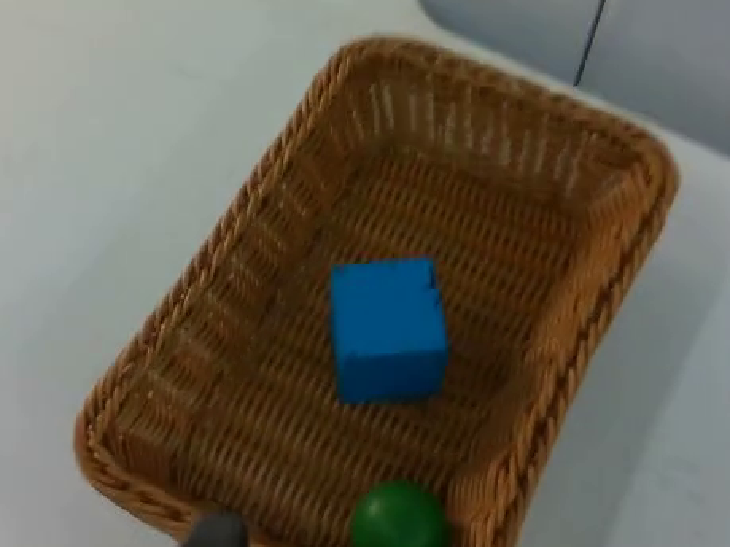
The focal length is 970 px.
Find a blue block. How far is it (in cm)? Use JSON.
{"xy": [390, 336], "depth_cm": 43.9}
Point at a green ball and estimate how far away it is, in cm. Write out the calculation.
Position in the image: (399, 523)
Edges: (352, 533), (449, 533)
Size in pixels = 449 − 352 = 97 px
Physical size ≈ 4.2 cm
Distance = focal length × physical size ÷ size in pixels = 970 × 4.2 ÷ 97 = 42.0 cm
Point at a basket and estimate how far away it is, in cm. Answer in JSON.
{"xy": [417, 150], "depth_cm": 56.1}
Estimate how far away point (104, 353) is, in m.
0.522
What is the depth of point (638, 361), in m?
0.509
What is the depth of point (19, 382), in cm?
51.6
